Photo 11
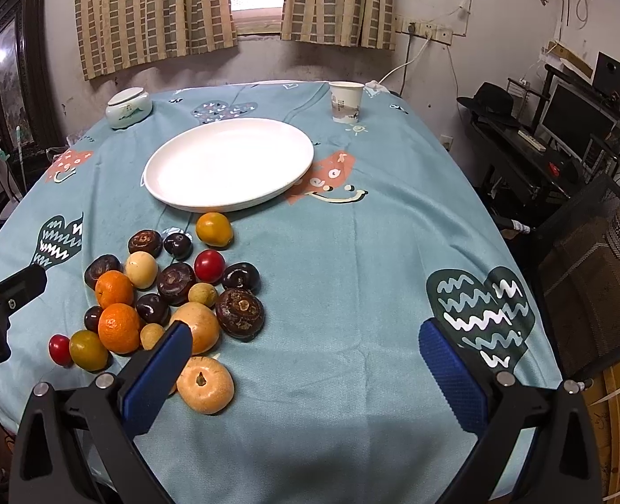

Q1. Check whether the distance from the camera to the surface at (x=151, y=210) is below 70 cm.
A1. yes

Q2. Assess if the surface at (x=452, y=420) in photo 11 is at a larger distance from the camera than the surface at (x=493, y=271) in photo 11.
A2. no

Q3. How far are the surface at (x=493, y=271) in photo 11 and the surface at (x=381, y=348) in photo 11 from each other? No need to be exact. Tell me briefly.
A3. Somewhere around 15 cm.

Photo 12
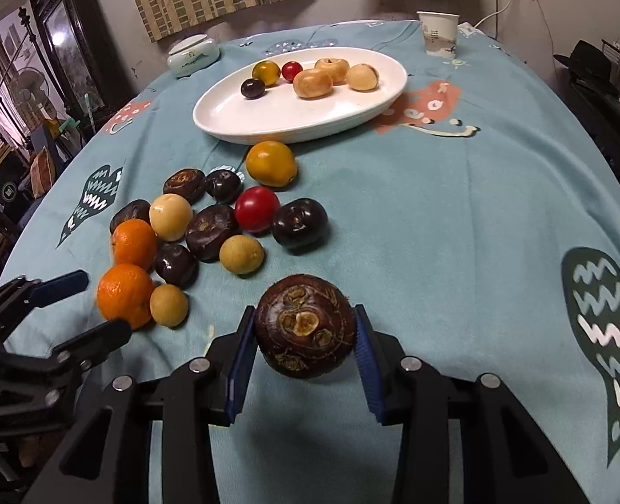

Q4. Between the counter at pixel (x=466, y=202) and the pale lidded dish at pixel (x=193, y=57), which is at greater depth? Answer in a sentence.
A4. The pale lidded dish lies farther out.

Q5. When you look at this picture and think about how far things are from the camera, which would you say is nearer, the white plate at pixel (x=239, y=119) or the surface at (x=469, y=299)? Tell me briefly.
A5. Closer: the surface at (x=469, y=299)

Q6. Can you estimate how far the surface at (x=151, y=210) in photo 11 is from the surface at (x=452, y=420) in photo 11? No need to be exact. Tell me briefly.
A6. Approximately 42 cm.

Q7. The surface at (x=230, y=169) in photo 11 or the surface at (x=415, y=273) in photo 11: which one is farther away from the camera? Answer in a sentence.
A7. The surface at (x=230, y=169) in photo 11 is farther.

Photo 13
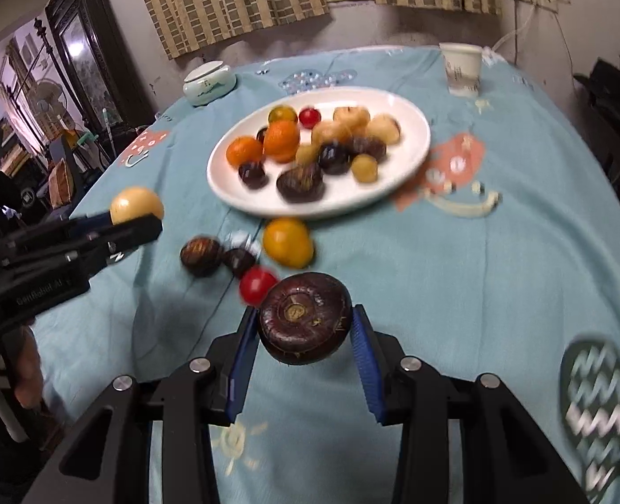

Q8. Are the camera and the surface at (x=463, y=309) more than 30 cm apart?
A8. no

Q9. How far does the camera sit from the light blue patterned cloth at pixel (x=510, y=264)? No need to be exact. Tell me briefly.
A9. 17 cm from the camera.

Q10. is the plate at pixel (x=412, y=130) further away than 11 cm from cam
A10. yes

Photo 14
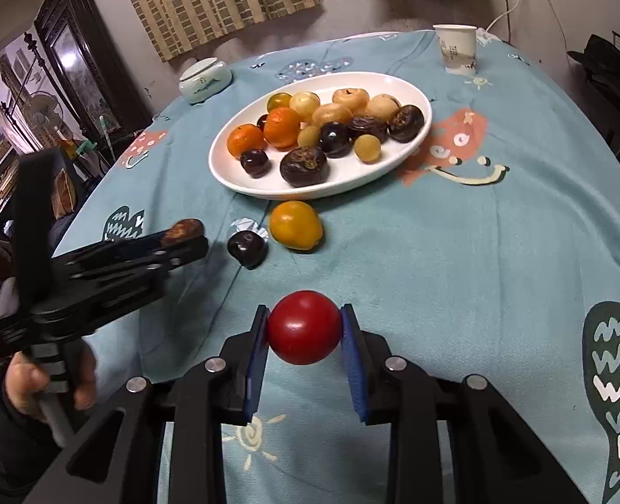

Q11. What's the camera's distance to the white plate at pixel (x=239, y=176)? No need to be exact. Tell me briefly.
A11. Roughly 28 cm from the viewpoint.

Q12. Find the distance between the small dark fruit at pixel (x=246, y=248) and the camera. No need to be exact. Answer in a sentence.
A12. The depth is 21 cm.

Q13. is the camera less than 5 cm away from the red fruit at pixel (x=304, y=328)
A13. no

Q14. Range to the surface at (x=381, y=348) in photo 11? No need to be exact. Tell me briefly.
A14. Roughly 22 cm.

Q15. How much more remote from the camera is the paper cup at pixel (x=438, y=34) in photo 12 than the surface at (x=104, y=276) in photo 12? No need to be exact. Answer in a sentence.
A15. I'd say 14 cm.

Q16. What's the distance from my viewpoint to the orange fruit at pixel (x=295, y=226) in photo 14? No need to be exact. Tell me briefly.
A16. Estimated at 20 cm.

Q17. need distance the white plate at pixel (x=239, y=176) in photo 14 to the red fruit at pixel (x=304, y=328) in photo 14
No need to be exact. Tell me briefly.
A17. Best guess: 22 cm.

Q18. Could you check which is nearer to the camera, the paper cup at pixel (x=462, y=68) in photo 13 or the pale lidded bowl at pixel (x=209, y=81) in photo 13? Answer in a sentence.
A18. The paper cup is the nearer one.

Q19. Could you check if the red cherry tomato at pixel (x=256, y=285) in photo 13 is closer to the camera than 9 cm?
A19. no

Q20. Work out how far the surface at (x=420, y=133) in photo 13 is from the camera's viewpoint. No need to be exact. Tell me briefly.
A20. 25 cm from the camera.

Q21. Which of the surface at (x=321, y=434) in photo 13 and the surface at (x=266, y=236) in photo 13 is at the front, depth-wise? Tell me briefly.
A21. Looks like the surface at (x=321, y=434) in photo 13.

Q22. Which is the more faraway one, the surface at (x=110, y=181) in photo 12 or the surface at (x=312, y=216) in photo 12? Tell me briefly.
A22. Looks like the surface at (x=110, y=181) in photo 12.

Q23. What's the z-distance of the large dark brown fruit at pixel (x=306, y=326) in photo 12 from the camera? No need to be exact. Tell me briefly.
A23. Somewhere near 10 cm.

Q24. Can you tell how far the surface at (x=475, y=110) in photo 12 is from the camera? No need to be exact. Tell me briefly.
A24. Somewhere near 21 cm.

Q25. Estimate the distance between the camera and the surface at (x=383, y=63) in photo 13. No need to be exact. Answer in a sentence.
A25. That's 46 cm.

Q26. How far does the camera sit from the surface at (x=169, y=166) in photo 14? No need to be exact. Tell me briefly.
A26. About 38 cm from the camera.

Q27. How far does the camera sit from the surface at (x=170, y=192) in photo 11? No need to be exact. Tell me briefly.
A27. Estimated at 34 cm.

